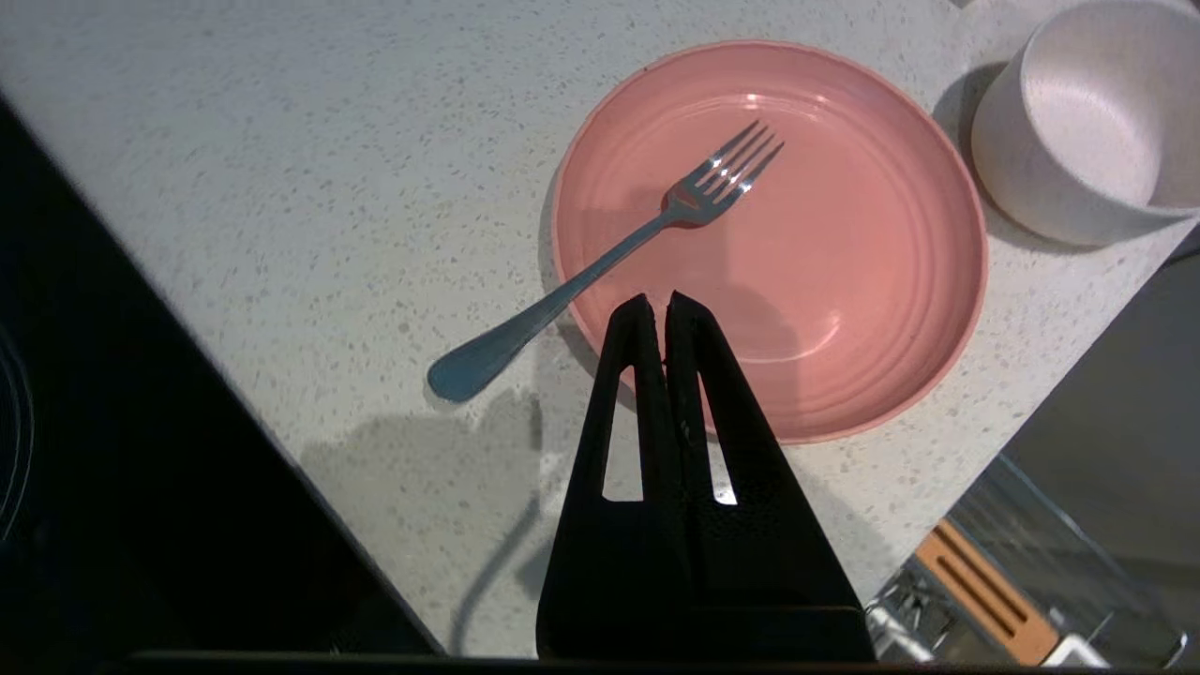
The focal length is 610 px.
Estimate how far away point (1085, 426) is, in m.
0.575
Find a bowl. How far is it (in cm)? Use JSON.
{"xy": [1088, 121], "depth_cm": 30.2}
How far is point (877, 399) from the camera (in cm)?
25.8
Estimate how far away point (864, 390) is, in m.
0.264
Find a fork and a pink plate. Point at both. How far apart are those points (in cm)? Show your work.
Fork: at (601, 268), depth ≈ 27.3 cm
Pink plate: at (844, 254), depth ≈ 28.5 cm
Gap across the image ≈ 11.5 cm
Depth gap = 28.5 - 27.3 = 1.2 cm
Total distance = sqrt(gap across the image^2 + depth gap^2) = sqrt(11.5^2 + 1.2^2) = 11.6 cm
